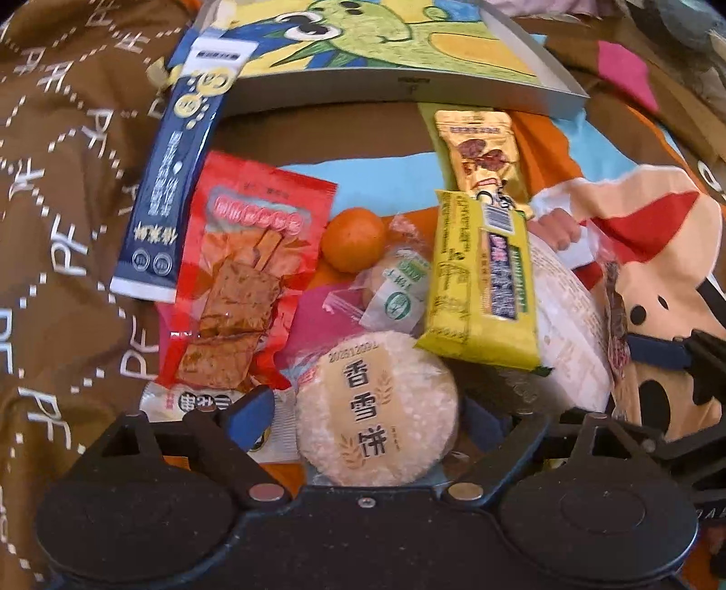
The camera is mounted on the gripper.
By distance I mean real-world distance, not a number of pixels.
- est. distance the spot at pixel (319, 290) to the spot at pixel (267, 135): 119 mm.
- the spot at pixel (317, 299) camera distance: 180 mm.
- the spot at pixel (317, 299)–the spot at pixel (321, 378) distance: 60 mm.
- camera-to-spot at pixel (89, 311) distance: 129 mm.
